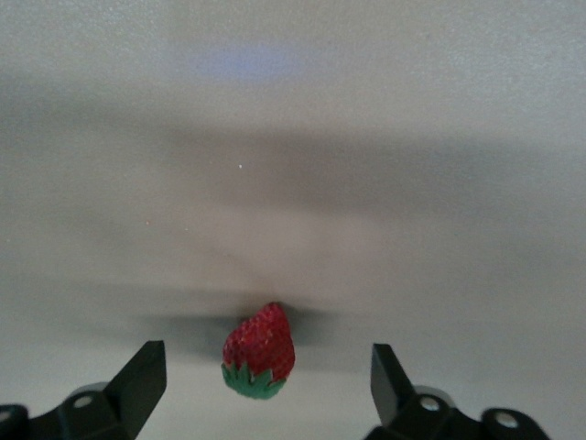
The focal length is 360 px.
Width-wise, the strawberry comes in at 34mm.
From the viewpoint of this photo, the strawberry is 148mm away.
